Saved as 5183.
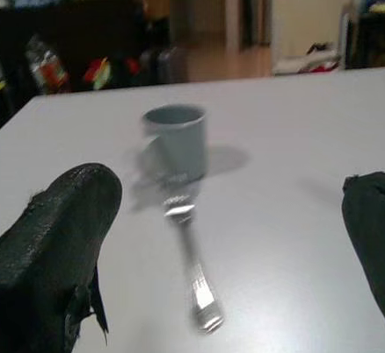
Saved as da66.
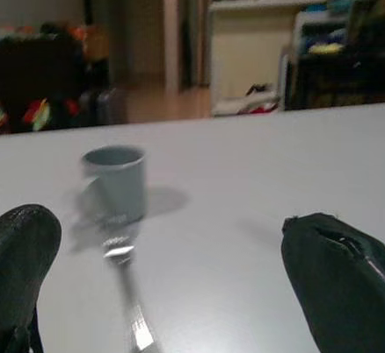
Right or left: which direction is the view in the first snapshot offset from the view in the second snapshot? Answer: Left.
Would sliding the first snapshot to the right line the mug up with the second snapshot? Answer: No.
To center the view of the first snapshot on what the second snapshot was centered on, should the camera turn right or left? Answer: Right.
